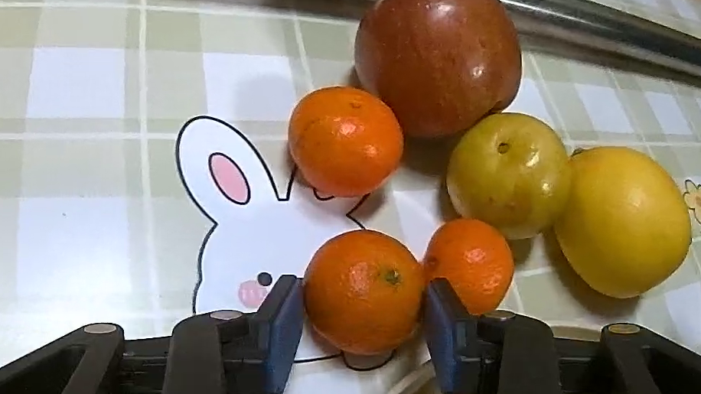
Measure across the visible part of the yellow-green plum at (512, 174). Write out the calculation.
Real size ≈ 4.4 cm
Endpoints: (455, 146), (565, 200)
Apparent size = √((565 − 455)² + (200 − 146)²) = 123 px
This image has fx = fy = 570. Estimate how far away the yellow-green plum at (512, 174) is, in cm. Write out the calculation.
Depth = focal length × real size ÷ apparent size = 570 × 4.4 ÷ 123 = 20.4 cm
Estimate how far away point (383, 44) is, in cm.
19.4
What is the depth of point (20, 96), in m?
0.170
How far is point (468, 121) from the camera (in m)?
0.201
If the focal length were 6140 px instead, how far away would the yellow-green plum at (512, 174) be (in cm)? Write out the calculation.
Depth = focal length × real size ÷ apparent size = 6140 × 4.4 ÷ 123 = 219.6 cm
